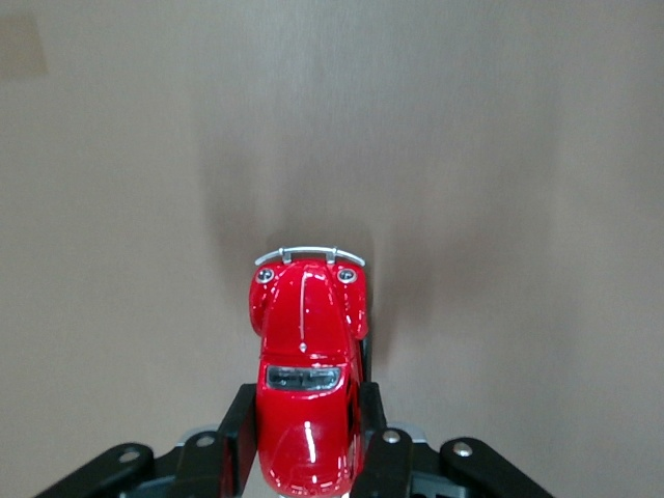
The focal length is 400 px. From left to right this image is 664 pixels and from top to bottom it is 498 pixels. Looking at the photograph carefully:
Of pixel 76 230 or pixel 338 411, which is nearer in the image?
pixel 338 411

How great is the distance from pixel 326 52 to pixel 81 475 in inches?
5.96

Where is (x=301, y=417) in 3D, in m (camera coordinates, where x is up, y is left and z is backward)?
(-0.055, 0.011, -0.134)

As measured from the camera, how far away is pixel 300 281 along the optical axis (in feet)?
0.47

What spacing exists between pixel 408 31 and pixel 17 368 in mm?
220

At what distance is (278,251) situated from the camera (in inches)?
6.34

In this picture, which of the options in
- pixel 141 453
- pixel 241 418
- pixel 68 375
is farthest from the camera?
pixel 68 375

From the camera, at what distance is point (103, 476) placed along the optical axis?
0.10 meters

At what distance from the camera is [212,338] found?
172 mm

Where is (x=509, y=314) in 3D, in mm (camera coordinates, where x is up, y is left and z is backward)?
(-25, -70, -162)

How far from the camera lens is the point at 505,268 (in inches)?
6.23

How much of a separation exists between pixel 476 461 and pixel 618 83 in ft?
0.45

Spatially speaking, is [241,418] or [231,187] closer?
[241,418]

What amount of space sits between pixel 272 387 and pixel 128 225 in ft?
0.30

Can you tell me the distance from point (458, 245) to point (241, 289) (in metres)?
0.09

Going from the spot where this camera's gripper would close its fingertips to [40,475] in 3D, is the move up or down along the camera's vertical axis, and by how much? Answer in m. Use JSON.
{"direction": "down", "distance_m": 0.044}

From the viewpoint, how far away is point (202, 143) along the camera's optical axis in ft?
0.52

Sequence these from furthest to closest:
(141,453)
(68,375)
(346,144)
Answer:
(68,375) → (346,144) → (141,453)

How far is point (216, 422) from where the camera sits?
17.9cm

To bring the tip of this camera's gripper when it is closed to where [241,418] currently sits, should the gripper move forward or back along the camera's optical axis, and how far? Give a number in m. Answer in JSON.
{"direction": "back", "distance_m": 0.031}

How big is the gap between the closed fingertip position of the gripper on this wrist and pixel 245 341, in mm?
38

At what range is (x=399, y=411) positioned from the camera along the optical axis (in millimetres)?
172

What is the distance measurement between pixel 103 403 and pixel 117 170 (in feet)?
0.34

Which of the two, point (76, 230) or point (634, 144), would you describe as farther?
point (76, 230)

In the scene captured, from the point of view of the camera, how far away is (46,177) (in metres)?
0.16

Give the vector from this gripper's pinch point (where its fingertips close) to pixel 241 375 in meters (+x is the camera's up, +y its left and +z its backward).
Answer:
(0.009, 0.031, -0.010)

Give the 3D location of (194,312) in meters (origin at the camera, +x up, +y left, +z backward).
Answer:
(-0.025, 0.060, -0.171)
